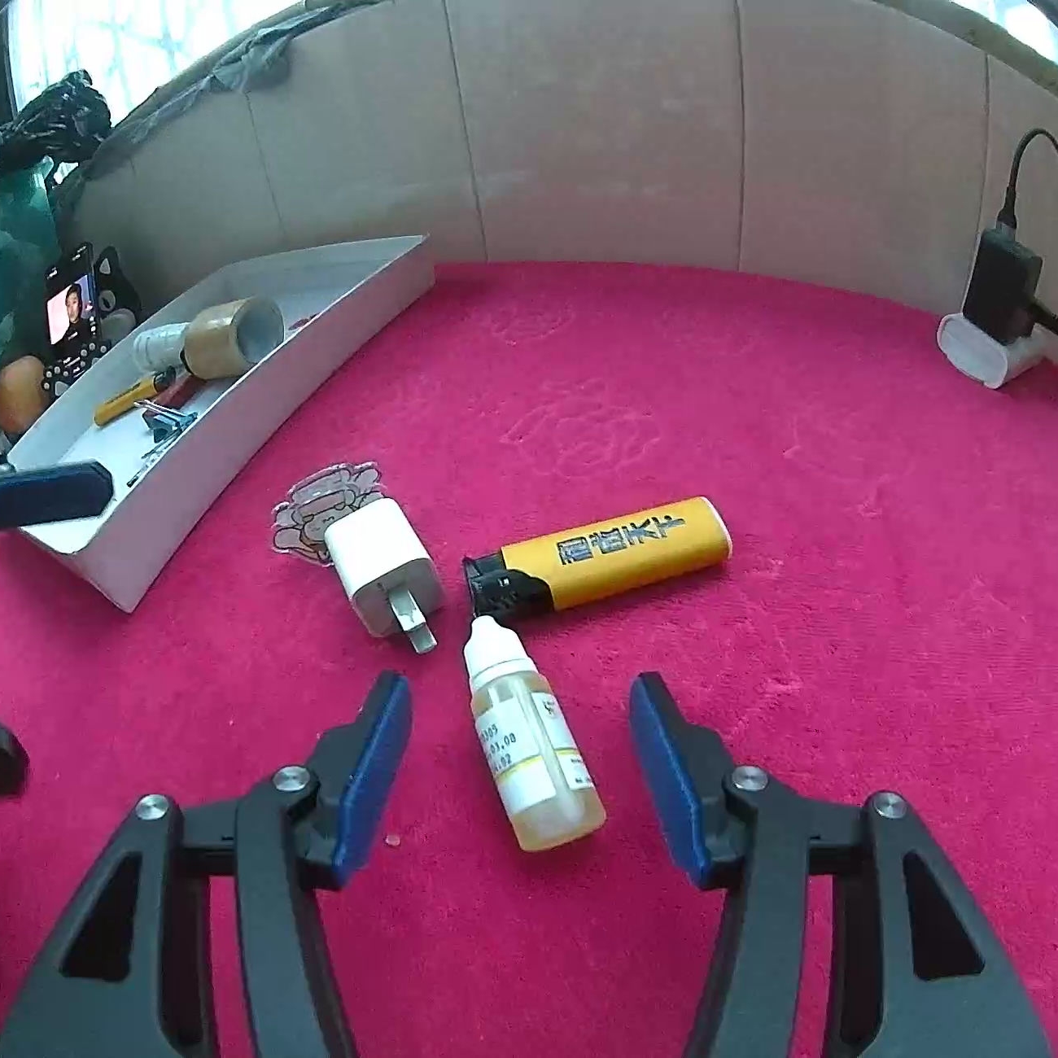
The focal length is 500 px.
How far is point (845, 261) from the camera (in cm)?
26.4
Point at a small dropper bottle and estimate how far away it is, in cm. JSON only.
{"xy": [533, 749], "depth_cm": 10.2}
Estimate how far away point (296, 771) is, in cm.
7.6
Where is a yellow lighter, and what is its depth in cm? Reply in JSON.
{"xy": [606, 553], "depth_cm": 14.1}
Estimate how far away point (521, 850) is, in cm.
10.4
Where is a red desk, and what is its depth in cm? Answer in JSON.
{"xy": [850, 692], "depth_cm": 11.5}
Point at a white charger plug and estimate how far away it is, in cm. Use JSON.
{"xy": [386, 566], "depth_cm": 13.1}
